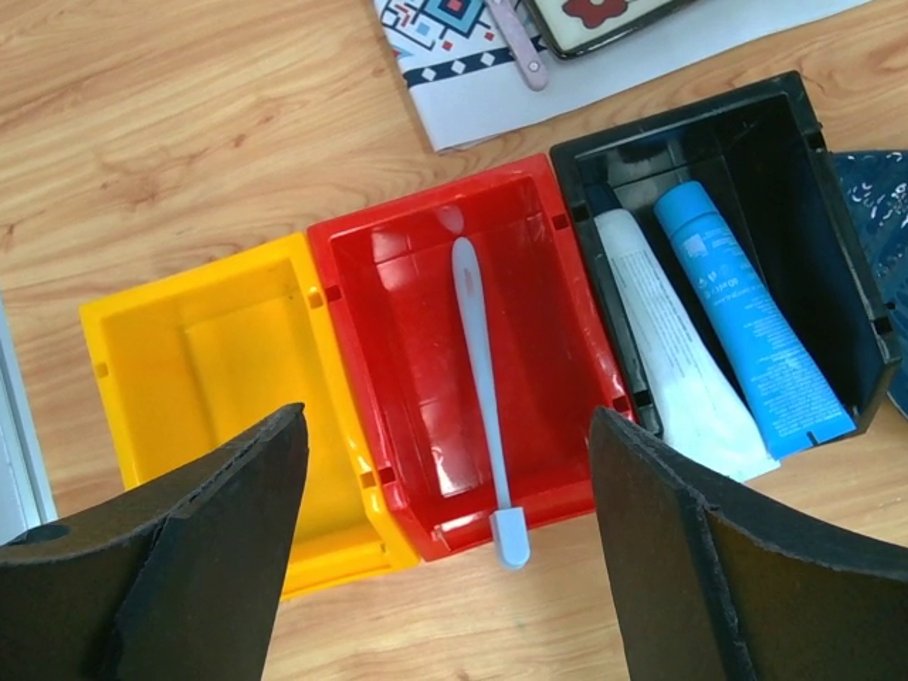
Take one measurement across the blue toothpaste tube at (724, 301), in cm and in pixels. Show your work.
Real span ≈ 14.6 cm
Endpoints: (660, 200), (816, 443)
Span in pixels = √((816 - 660)² + (443 - 200)²) = 289 px
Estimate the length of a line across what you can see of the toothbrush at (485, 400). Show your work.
Real span ≈ 18.0 cm
Endpoints: (456, 239), (516, 567)
Span in pixels = √((516 - 456)² + (567 - 239)²) = 333 px
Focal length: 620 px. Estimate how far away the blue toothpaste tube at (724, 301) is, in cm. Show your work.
Depth = focal length · real span / span in pixels = 620 · 14.6 / 289 = 31.3 cm
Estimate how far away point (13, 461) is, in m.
0.429
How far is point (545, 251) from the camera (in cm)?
32.4
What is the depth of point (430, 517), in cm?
32.3
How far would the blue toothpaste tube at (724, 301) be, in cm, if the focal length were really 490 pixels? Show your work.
Depth = focal length · real span / span in pixels = 490 · 14.6 / 289 = 24.8 cm
